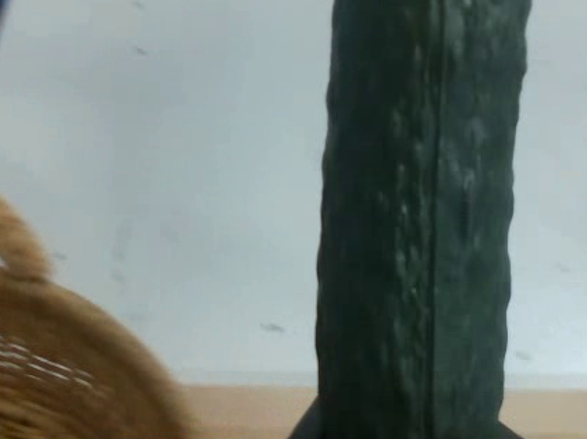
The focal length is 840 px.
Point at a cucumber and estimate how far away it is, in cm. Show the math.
Pixel: (423, 242)
Edge pixels: (319, 243), (508, 257)
Apparent size = sqrt((508 - 319)**2 + (257 - 243)**2) = 190 px
True size ~ 3.0 cm
Distance = focal length * true size / apparent size = 840 * 3.0 / 190 = 13.3 cm
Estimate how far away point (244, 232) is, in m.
0.432
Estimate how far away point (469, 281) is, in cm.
13.0
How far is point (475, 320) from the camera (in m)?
0.131
